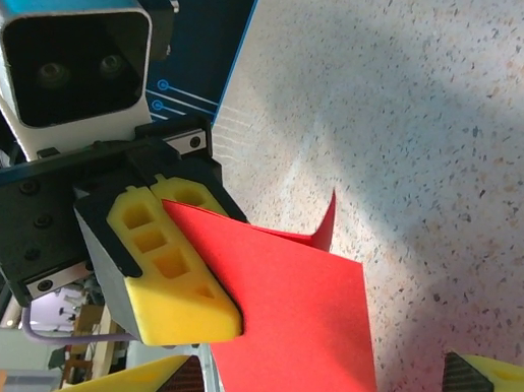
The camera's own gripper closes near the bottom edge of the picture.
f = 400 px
Prompt: Where along the depth axis is the paper at pixel x=306, y=335, counting from the camera, in centimetres? Return JSON.
Response: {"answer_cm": 11.4}

Prompt: Which way, and how far, should the hand shift sideways to be centered on the paper at pixel x=306, y=335, in centimetres? Return JSON. Use signs: + is right.
Response: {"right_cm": -0.5}

